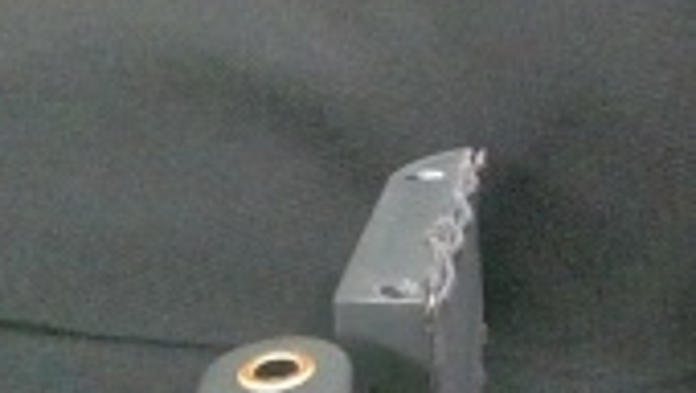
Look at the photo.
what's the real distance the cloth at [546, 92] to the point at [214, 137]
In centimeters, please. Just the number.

5.2

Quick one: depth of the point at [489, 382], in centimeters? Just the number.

10.3

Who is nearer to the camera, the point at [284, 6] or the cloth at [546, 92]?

cloth at [546, 92]

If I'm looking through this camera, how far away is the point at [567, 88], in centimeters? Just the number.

11.6

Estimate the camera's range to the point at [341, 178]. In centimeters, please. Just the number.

12.8

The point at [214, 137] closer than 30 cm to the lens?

yes

